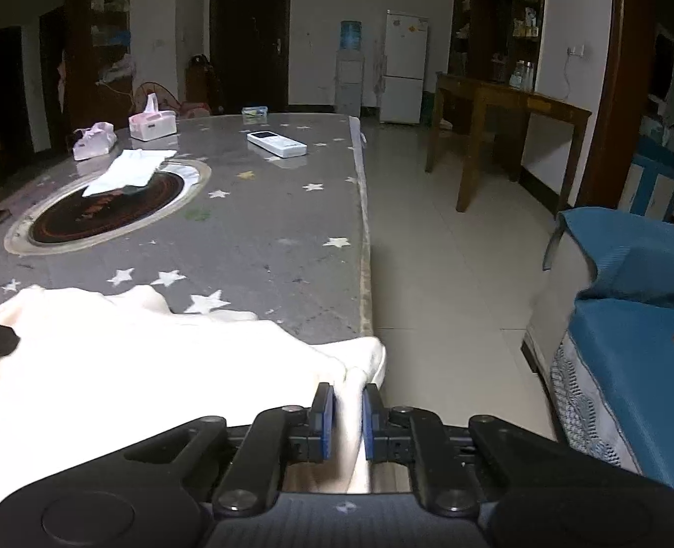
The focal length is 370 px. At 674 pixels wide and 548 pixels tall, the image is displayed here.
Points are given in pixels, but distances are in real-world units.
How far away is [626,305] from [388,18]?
4.039 meters

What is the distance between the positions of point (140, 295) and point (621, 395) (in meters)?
0.823

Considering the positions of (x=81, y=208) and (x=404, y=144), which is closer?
(x=81, y=208)

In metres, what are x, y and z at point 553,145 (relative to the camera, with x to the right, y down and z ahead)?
(1.476, -0.915, 2.123)

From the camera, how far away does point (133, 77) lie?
129.66 inches

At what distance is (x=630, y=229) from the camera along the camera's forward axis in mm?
754

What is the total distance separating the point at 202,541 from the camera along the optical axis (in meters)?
0.042

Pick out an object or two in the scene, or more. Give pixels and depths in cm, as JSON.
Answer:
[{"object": "wooden desk", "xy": [473, 141], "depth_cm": 185.7}, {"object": "blue sofa", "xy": [653, 337], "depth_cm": 66.3}]

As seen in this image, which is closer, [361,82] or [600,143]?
[600,143]

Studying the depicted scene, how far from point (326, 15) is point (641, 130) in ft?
12.164

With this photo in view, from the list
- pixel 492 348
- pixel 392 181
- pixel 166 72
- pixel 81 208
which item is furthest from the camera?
pixel 166 72

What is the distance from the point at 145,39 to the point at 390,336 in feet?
13.506

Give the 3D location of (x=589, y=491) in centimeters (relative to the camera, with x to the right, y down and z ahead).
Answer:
(4.7, 3.9, 4.7)

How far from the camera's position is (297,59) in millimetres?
4089

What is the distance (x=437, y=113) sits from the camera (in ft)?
8.008

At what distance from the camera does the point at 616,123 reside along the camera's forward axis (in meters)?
1.526

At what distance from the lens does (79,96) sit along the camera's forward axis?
2701 mm

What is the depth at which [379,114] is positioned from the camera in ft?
13.608
